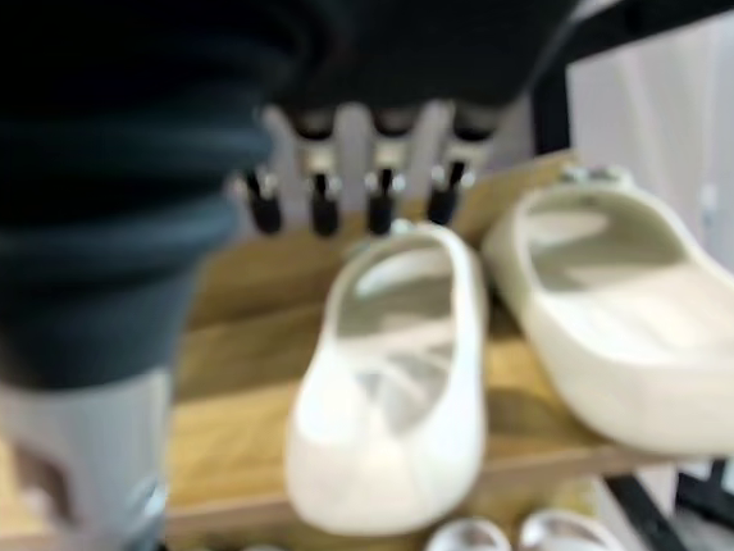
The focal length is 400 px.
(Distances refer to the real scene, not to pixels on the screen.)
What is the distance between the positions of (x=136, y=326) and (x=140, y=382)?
0.039 feet

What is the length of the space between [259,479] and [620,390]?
16.0 cm

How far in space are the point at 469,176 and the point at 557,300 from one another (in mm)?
94

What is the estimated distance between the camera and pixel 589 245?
247 mm

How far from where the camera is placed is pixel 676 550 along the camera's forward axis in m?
0.264

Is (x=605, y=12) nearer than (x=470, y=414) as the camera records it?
No

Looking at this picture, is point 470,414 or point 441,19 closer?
point 441,19

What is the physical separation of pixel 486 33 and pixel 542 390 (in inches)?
6.55

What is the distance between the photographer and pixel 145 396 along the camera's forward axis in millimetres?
68

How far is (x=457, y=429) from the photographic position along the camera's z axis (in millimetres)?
144

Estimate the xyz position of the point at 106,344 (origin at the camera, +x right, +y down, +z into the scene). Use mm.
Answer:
(-39, 10, 59)

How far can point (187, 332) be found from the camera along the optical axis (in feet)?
1.265

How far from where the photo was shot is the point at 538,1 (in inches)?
2.81

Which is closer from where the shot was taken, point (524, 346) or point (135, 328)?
point (135, 328)

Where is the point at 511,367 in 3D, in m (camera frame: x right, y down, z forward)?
(0.076, 0.048, 0.214)

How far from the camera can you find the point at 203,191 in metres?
0.059

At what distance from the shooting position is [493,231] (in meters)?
0.271

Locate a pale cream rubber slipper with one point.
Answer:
[390, 374]
